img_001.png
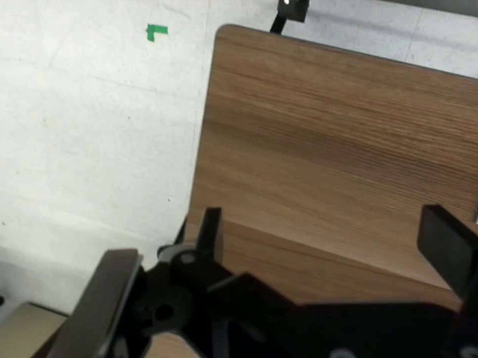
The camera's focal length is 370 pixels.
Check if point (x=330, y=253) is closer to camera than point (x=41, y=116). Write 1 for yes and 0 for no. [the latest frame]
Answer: 1
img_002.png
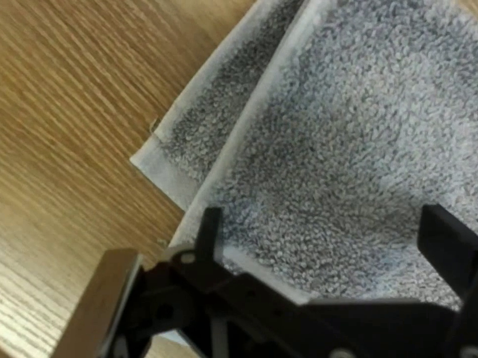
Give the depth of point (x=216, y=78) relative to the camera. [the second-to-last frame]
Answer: 0.53 metres
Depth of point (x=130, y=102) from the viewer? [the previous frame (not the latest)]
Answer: 1.47 metres
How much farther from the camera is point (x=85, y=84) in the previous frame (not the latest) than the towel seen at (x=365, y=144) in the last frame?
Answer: 1.33 metres
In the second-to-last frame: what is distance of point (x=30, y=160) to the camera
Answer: 1.73 metres
